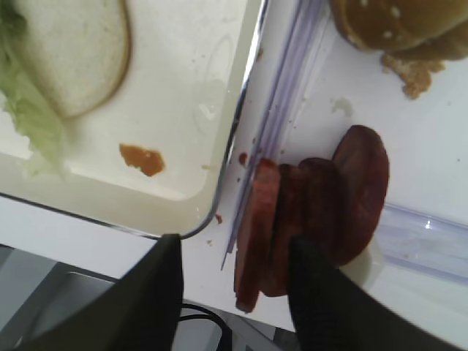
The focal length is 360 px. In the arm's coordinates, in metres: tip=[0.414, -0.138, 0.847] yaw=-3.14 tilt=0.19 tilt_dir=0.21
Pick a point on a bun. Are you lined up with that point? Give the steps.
Bun: pixel (414, 29)
Where the gripper would land: (240, 245)
Error right in the image ≈ 0.043 m
Error up in the image ≈ 0.073 m
Image right, in the arm's axes = (cos(yaw), sin(yaw)) = (cos(-3.14), sin(-3.14)) = (-1.000, -0.002)
Image up, in the arm's axes = (-sin(yaw), cos(yaw)) = (0.002, -1.000)
Move = error right × image right + error up × image up = 0.043 × (-1.000, -0.002) + 0.073 × (0.002, -1.000) = (-0.043, -0.073) m
Goal = tip + move = (0.414, -0.138) + (-0.043, -0.073) = (0.371, -0.211) m
Distance to move = √((-0.043)² + (-0.073)²) = 0.085 m
Lined up (within 0.02 m)? 0.085 ≥ 0.02, so no
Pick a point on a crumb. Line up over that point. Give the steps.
Crumb: pixel (413, 72)
Where the gripper would land: (240, 245)
Error right in the image ≈ 0.066 m
Error up in the image ≈ 0.052 m
Image right, in the arm's axes = (cos(yaw), sin(yaw)) = (cos(-3.14), sin(-3.14)) = (-1.000, -0.002)
Image up, in the arm's axes = (-sin(yaw), cos(yaw)) = (0.002, -1.000)
Move = error right × image right + error up × image up = 0.066 × (-1.000, -0.002) + 0.052 × (0.002, -1.000) = (-0.066, -0.052) m
Goal = tip + move = (0.414, -0.138) + (-0.066, -0.052) = (0.348, -0.190) m
Distance to move = √((-0.066)² + (-0.052)²) = 0.084 m
Lined up to begin with (within 0.02 m)? 0.084 ≥ 0.02, so no
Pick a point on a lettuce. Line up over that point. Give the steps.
Lettuce: pixel (36, 121)
Where the gripper would land: (240, 245)
Error right in the image ≈ -0.098 m
Error up in the image ≈ 0.029 m
Image right, in the arm's axes = (cos(yaw), sin(yaw)) = (cos(-3.14), sin(-3.14)) = (-1.000, -0.002)
Image up, in the arm's axes = (-sin(yaw), cos(yaw)) = (0.002, -1.000)
Move = error right × image right + error up × image up = -0.098 × (-1.000, -0.002) + 0.029 × (0.002, -1.000) = (0.098, -0.029) m
Goal = tip + move = (0.414, -0.138) + (0.098, -0.029) = (0.512, -0.167) m
Distance to move = √(0.098² + (-0.029)²) = 0.102 m
Lined up to begin with (within 0.02 m)? 0.102 ≥ 0.02, so no
